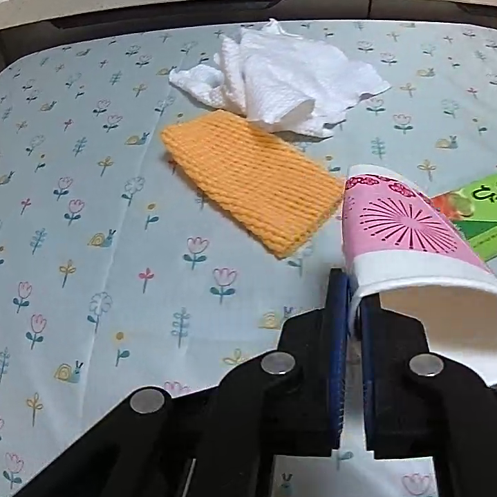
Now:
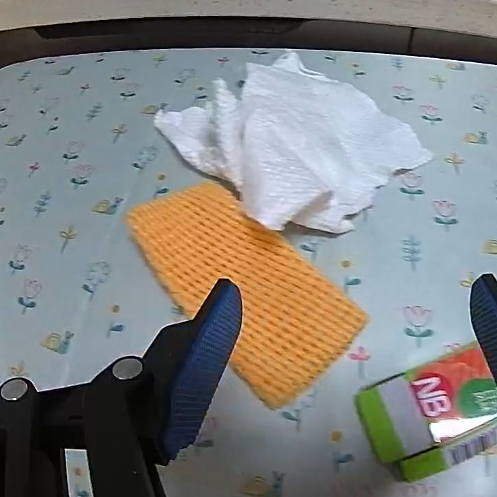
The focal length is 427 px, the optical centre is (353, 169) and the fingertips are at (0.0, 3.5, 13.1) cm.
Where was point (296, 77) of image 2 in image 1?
[280, 38]
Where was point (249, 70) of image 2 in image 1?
[243, 32]
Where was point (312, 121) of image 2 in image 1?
[296, 65]
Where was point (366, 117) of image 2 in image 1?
[336, 63]
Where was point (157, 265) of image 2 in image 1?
[185, 164]
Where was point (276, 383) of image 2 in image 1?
[281, 236]
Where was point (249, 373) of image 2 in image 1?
[259, 232]
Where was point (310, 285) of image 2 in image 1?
[303, 166]
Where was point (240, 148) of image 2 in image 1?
[243, 81]
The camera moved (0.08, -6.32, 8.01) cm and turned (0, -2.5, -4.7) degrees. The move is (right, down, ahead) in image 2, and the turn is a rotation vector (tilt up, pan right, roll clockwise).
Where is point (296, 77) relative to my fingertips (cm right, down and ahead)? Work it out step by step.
In image 1: (280, 38)
Lens distortion: too large to triangulate
Depth by eye ≈ 32.5 cm
Right of the camera ≈ -4.4 cm
Down from the camera ≈ -7.2 cm
From the fingertips = (right, down, depth) - fingertips = (-4.4, -7.2, 32.5) - (0.0, 3.5, 13.1) = (-4.4, -10.7, 19.4) cm
Between the fingers? no
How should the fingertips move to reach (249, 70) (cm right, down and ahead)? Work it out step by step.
In image 1: (243, 32)
Lens distortion: too large to triangulate
Depth by eye ≈ 30.4 cm
Right of the camera ≈ -7.7 cm
Down from the camera ≈ -7.4 cm
From the fingertips = (right, down, depth) - fingertips = (-7.7, -7.4, 30.4) - (0.0, 3.5, 13.1) = (-7.7, -10.9, 17.3) cm
Between the fingers? no
